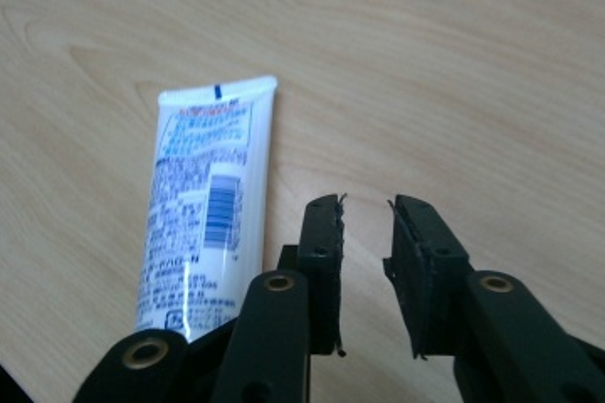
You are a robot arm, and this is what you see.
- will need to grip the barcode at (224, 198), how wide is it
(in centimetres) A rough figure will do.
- roughly 1 cm
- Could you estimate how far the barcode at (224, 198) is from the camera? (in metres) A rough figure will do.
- roughly 0.14 m
